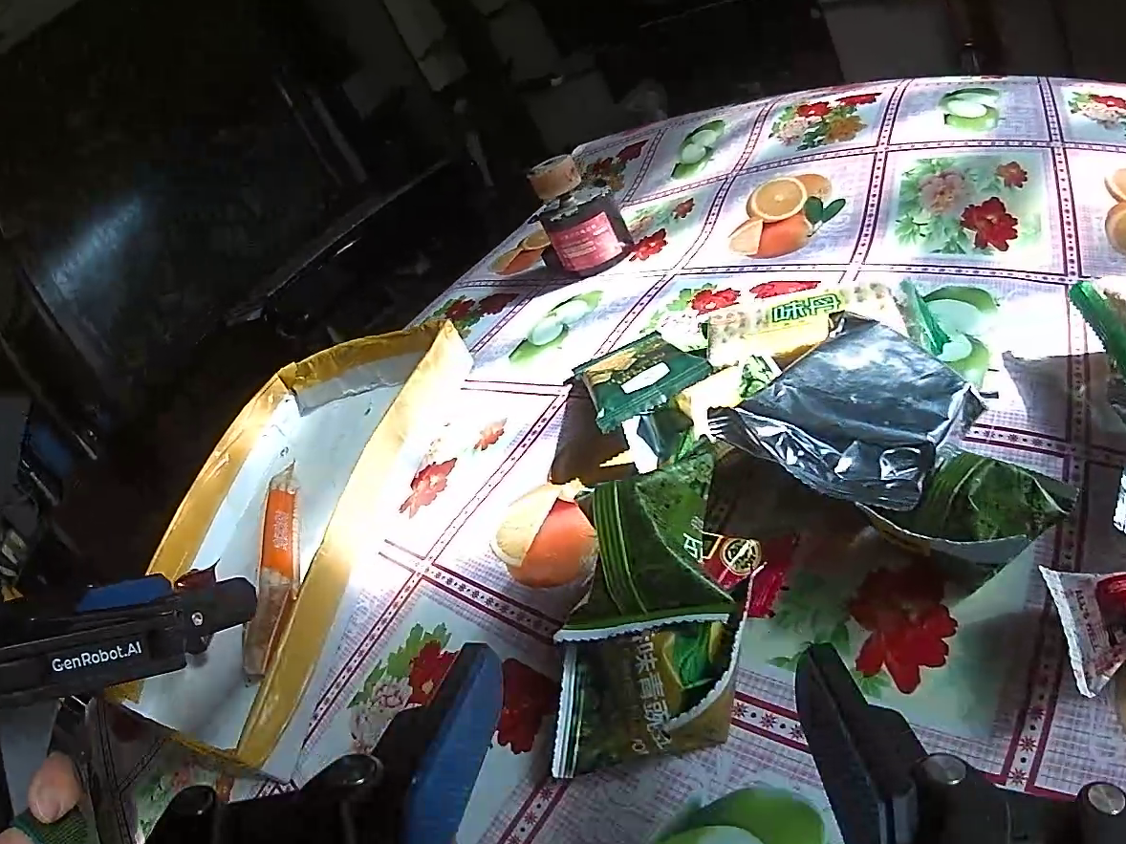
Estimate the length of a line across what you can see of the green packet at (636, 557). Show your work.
Real span ≈ 4.1 cm
Edge pixels: (625, 478), (646, 628)
Span in pixels = √((646 − 625)² + (628 − 478)²) = 151 px
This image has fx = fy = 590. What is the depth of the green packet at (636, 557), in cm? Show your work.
Distance from the camera = focal length × real span / span in pixels = 590 × 4.1 / 151 = 16.0 cm
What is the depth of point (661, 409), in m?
0.226
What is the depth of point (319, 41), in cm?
219.2
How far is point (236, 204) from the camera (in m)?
2.240
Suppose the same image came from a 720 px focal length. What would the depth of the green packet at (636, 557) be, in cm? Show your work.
Distance from the camera = focal length × real span / span in pixels = 720 × 4.1 / 151 = 19.5 cm
